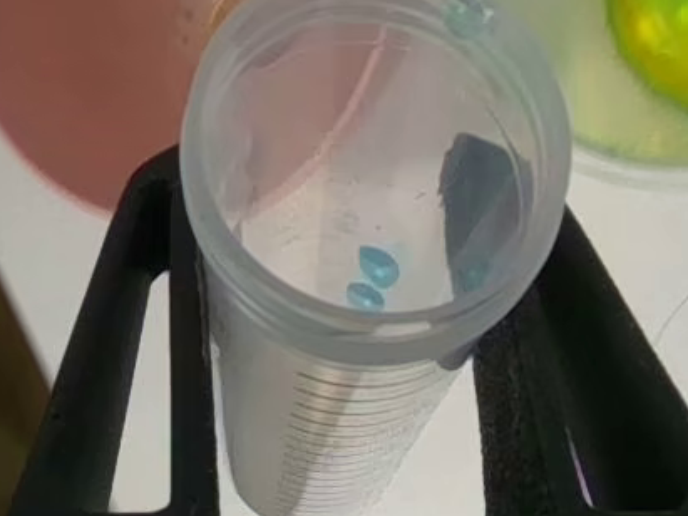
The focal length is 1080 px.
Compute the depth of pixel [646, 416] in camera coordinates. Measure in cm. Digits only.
8.9

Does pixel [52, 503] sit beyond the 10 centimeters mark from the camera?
No.

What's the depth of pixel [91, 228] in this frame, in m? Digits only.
0.398

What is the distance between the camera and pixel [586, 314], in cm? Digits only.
9.8

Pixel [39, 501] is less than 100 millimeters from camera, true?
Yes.

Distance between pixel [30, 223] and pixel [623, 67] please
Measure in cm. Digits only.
23.0

